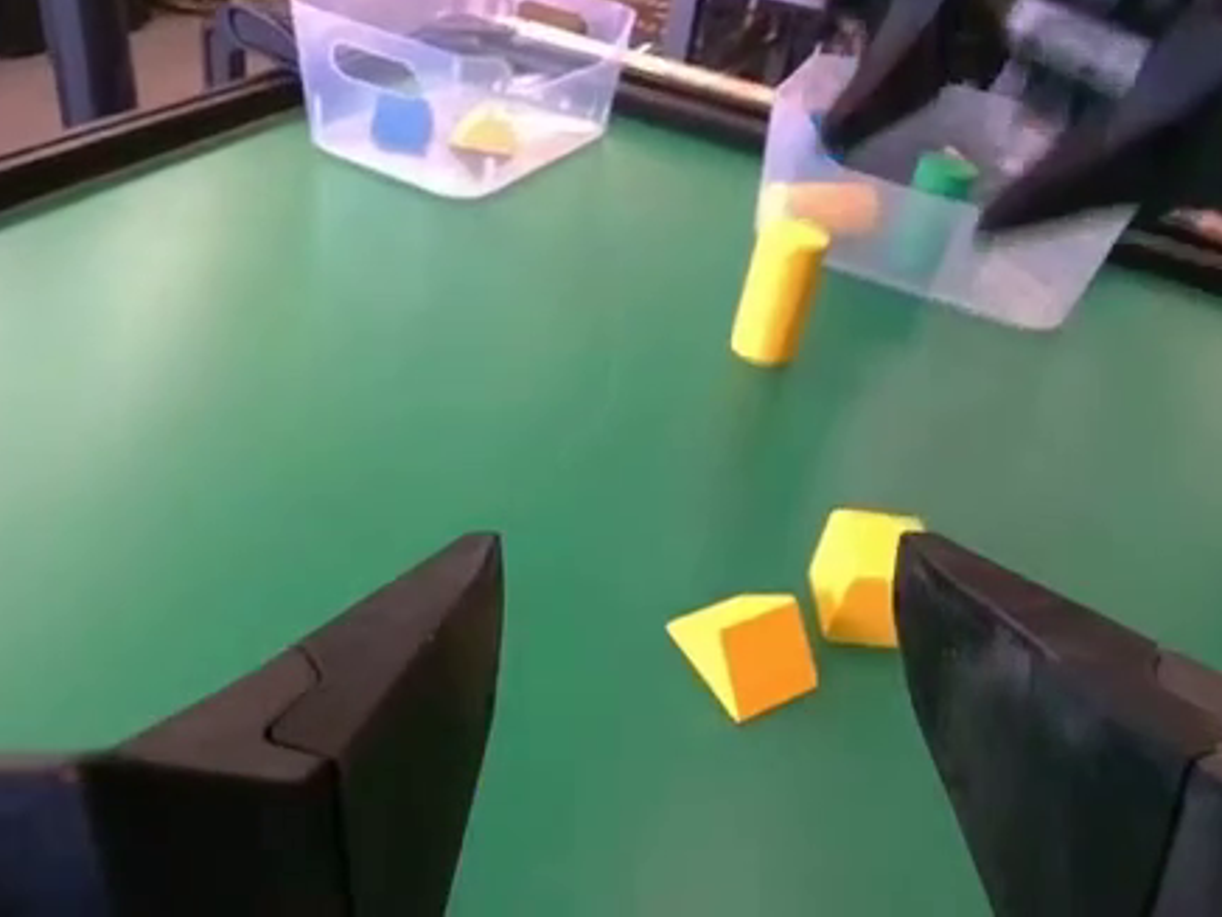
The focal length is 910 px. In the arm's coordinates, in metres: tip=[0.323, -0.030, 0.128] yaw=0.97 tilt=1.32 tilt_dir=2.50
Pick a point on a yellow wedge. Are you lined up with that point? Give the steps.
Yellow wedge: pixel (744, 651)
Where the gripper would land if it went straight down: below the image
Error right in the image ≈ 0.043 m
Error up in the image ≈ 0.100 m
Image right, in the arm's axes = (cos(yaw), sin(yaw)) = (cos(0.97), sin(0.97)) = (0.565, 0.825)
Image up, in the arm's axes = (-sin(yaw), cos(yaw)) = (-0.825, 0.565)
Move = error right × image right + error up × image up = 0.043 × (0.565, 0.825) + 0.100 × (-0.825, 0.565) = (-0.058, 0.092) m
New position = tip + move = (0.323, -0.030) + (-0.058, 0.092) = (0.265, 0.062) m
Length of the move = √((-0.058)² + 0.092²) = 0.109 m
Lined up (within 0.02 m)? 0.109 ≥ 0.02, so no
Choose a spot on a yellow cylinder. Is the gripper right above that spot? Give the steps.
Yellow cylinder: pixel (780, 293)
Where the gripper would land if it went straight down: below the image
Error right in the image ≈ 0.072 m
Error up in the image ≈ 0.284 m
Image right, in the arm's axes = (cos(yaw), sin(yaw)) = (cos(0.97), sin(0.97)) = (0.565, 0.825)
Image up, in the arm's axes = (-sin(yaw), cos(yaw)) = (-0.825, 0.565)
Move = error right × image right + error up × image up = 0.072 × (0.565, 0.825) + 0.284 × (-0.825, 0.565) = (-0.194, 0.220) m
New position = tip + move = (0.323, -0.030) + (-0.194, 0.220) = (0.129, 0.190) m
Length of the move = √((-0.194)² + 0.220²) = 0.293 m
Lined up (within 0.02 m)? 0.293 ≥ 0.02, so no
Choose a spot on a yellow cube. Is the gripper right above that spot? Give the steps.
Yellow cube: pixel (864, 576)
Where the gripper would land if it went straight down: below the image
Error right in the image ≈ 0.079 m
Error up in the image ≈ 0.122 m
Image right, in the arm's axes = (cos(yaw), sin(yaw)) = (cos(0.97), sin(0.97)) = (0.565, 0.825)
Image up, in the arm's axes = (-sin(yaw), cos(yaw)) = (-0.825, 0.565)
Move = error right × image right + error up × image up = 0.079 × (0.565, 0.825) + 0.122 × (-0.825, 0.565) = (-0.056, 0.134) m
New position = tip + move = (0.323, -0.030) + (-0.056, 0.134) = (0.267, 0.104) m
Length of the move = √((-0.056)² + 0.134²) = 0.145 m
Lined up (within 0.02 m)? 0.145 ≥ 0.02, so no
